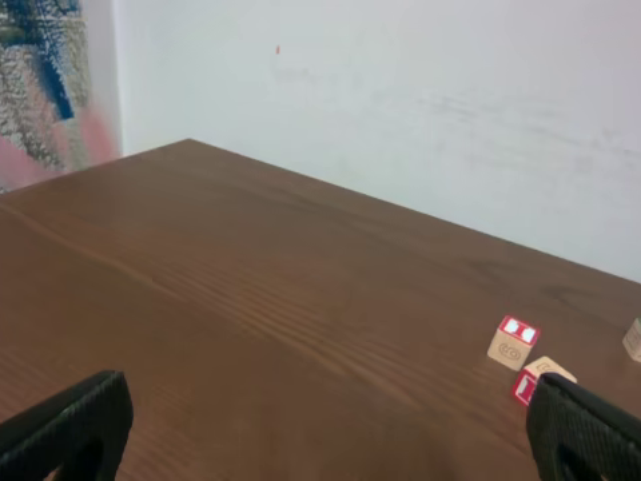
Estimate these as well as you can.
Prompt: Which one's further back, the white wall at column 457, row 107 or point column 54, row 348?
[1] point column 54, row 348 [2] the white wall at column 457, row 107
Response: 2

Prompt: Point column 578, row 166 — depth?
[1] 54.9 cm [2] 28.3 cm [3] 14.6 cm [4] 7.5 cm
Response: 1

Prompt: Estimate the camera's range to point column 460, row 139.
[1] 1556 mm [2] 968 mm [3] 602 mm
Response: 3

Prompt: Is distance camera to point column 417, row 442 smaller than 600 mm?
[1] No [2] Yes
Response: 2

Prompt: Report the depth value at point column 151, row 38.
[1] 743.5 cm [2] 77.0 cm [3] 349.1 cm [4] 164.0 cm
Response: 2

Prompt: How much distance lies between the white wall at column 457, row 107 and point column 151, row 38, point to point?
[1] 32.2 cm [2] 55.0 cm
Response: 2

